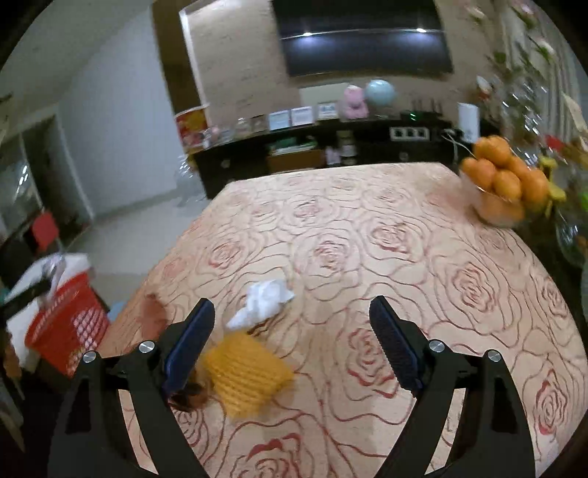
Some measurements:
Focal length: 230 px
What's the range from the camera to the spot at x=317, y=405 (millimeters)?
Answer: 148
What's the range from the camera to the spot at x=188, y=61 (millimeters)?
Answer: 1292
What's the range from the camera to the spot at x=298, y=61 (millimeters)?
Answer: 1168
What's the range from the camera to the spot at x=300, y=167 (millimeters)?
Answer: 1378
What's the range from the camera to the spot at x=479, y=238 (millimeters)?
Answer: 255
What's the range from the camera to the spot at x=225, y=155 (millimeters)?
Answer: 1358
